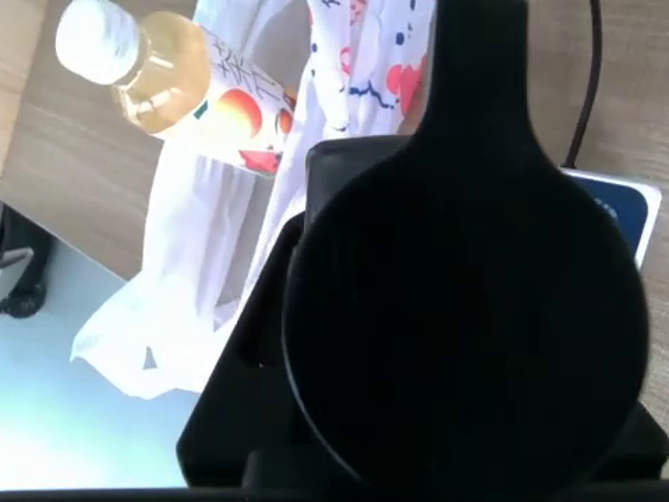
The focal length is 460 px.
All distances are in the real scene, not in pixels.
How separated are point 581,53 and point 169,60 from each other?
0.248 meters

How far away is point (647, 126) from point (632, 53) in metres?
0.046

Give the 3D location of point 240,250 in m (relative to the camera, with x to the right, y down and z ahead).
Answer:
(-0.079, -0.001, 0.386)

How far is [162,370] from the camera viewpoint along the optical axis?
0.330 m

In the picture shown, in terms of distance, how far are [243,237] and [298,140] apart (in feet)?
0.375

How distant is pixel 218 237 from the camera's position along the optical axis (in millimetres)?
389

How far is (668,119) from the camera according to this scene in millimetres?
252

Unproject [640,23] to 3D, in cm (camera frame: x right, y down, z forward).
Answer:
(18.2, -13.6, 26.1)

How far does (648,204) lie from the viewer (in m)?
0.195

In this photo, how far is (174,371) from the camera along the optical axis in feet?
1.098

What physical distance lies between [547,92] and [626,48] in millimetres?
49

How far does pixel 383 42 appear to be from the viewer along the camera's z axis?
280 mm

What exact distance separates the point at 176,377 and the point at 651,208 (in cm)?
30.9

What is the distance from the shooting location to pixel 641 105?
0.259m

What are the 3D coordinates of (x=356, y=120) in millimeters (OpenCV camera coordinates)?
(14, -81, 278)

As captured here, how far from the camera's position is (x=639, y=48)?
0.857 ft

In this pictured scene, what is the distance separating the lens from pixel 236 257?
0.388 m
